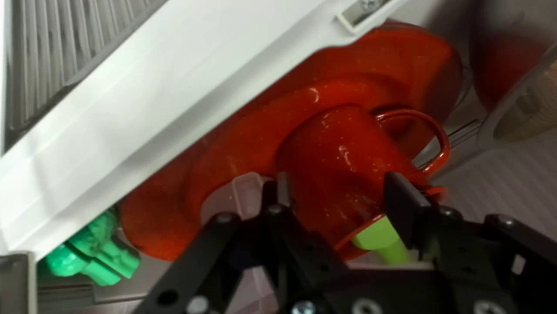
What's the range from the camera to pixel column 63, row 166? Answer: ~0.150 m
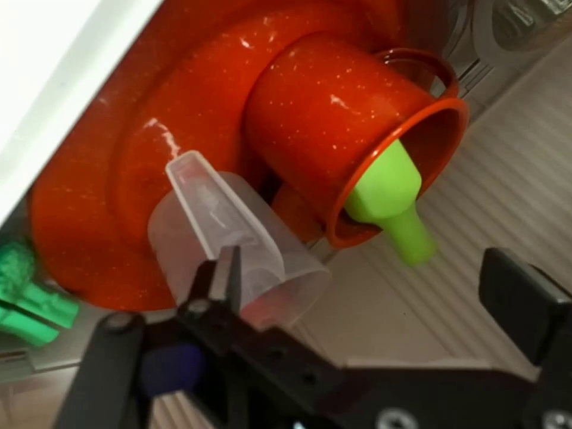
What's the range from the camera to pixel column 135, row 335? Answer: ~0.101 m
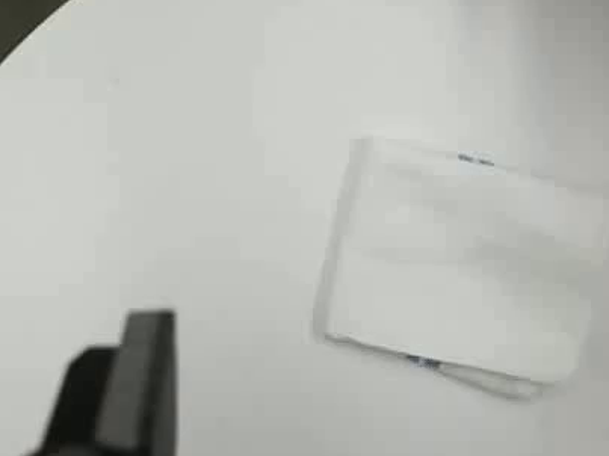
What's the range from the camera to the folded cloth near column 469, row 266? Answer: ~0.744 m
